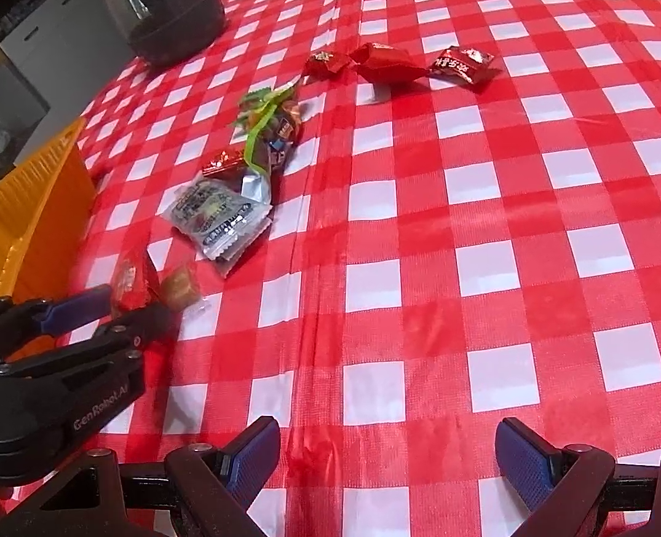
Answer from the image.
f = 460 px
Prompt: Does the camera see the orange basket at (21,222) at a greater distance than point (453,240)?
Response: Yes

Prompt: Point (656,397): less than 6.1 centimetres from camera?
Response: No

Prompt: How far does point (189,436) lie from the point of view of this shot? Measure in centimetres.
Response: ~22 centimetres

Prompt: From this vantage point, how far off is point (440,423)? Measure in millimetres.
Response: ~178 millimetres

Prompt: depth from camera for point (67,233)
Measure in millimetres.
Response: ~351 millimetres

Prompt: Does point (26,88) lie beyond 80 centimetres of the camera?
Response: Yes

